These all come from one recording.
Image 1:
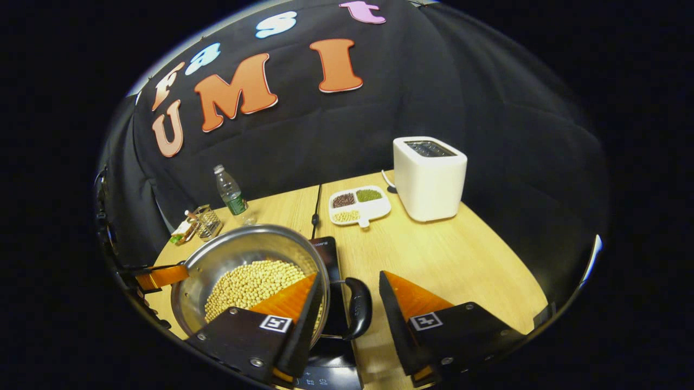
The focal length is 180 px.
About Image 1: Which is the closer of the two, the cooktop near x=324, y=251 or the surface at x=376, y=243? The cooktop near x=324, y=251 is nearer the lens.
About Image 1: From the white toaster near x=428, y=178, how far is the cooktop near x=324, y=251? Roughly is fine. I get 231 millimeters.
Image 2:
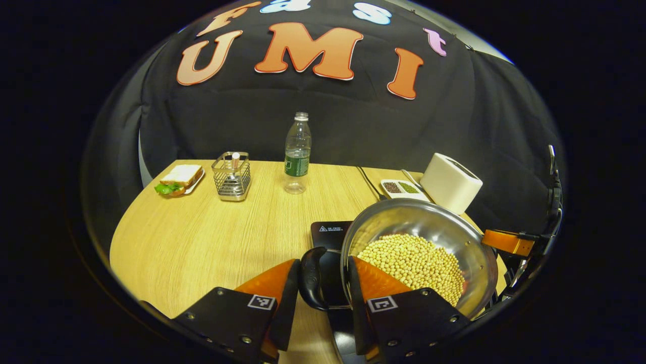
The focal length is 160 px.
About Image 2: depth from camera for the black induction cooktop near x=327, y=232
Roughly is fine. Around 250 millimeters.
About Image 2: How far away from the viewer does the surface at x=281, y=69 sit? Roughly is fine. Approximately 418 millimeters.
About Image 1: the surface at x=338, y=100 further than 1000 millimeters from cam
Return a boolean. false
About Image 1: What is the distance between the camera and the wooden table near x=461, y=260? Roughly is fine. Maybe 244 millimeters.
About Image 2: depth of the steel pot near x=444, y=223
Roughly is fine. 229 millimeters or so.
